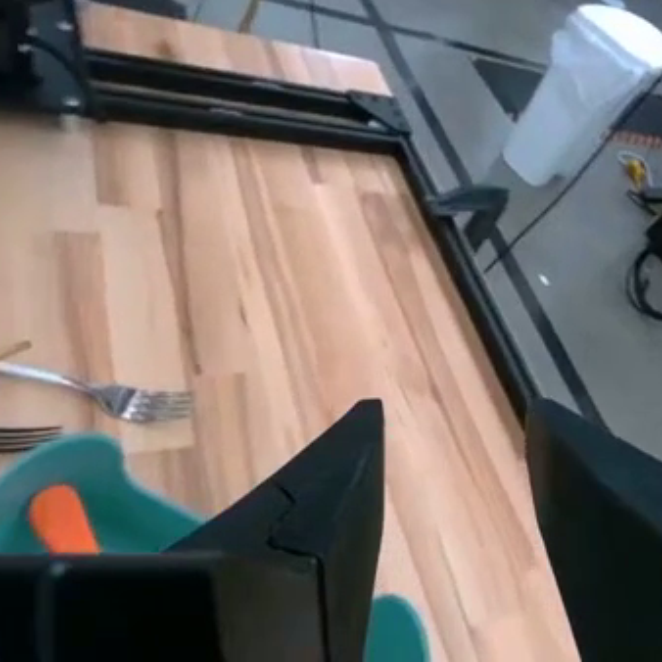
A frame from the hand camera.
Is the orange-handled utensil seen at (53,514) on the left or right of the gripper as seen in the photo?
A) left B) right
A
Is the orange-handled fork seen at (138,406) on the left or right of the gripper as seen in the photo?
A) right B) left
B
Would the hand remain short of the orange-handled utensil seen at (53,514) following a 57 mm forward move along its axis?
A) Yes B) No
A
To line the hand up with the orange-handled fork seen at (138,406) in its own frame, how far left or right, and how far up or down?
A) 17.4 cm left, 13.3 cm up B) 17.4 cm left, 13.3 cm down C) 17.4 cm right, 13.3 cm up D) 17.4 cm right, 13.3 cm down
B
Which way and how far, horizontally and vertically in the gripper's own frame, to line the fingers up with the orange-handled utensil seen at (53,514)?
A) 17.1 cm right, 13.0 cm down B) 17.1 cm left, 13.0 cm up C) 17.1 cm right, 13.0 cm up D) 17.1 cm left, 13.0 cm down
D
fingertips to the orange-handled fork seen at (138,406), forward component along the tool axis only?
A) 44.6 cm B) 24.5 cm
B
